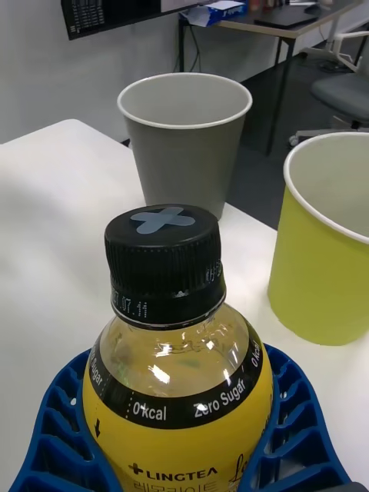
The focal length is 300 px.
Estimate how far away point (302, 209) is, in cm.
29.6
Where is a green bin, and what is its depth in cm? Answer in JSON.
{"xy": [318, 261], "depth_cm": 31.3}
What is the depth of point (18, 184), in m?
0.701
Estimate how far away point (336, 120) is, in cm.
224.9
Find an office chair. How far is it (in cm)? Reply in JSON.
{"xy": [341, 93], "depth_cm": 172.6}
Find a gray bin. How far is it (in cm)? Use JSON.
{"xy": [185, 147], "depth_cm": 42.5}
